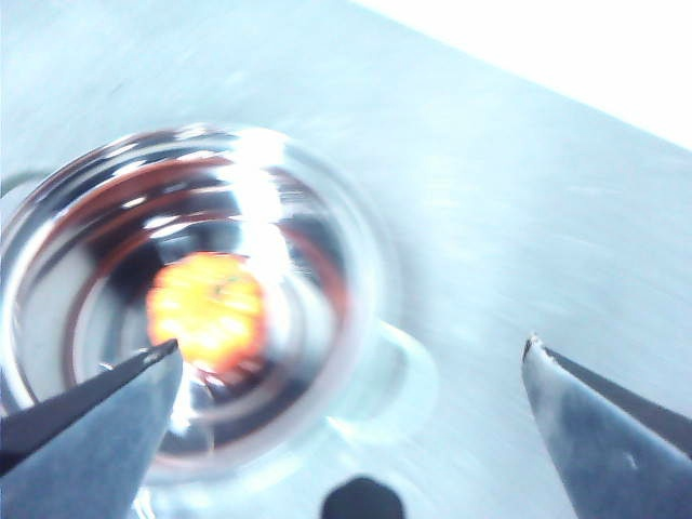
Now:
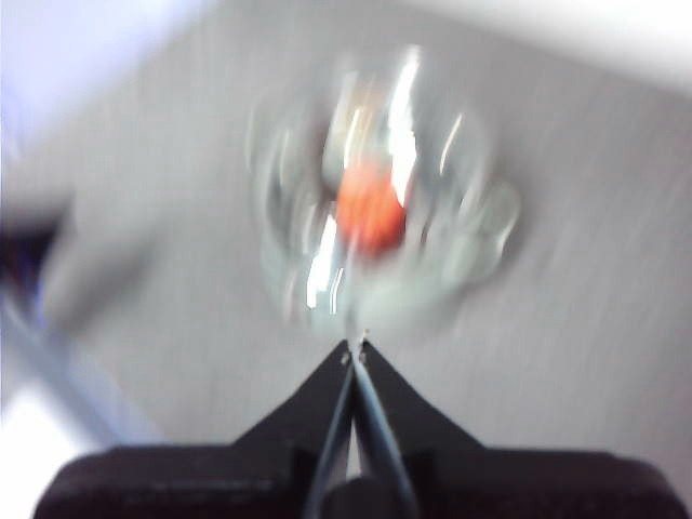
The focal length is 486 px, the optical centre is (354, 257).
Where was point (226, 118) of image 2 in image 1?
out of view
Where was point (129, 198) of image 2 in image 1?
out of view
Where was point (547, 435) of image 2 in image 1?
out of view
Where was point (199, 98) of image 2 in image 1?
out of view
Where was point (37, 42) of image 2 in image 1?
out of view
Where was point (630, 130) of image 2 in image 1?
[533, 154]
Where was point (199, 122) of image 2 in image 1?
out of view
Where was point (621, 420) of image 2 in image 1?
out of view
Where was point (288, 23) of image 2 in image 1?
out of view
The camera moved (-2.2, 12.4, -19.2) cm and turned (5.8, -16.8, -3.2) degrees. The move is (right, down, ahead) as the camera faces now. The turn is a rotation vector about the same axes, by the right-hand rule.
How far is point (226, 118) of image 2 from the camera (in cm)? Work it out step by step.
Same point in image 1: out of view, so can't triangulate
Depth ~ 75.3 cm
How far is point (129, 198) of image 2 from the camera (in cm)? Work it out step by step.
Same point in image 1: out of view, so can't triangulate
Depth ~ 69.6 cm
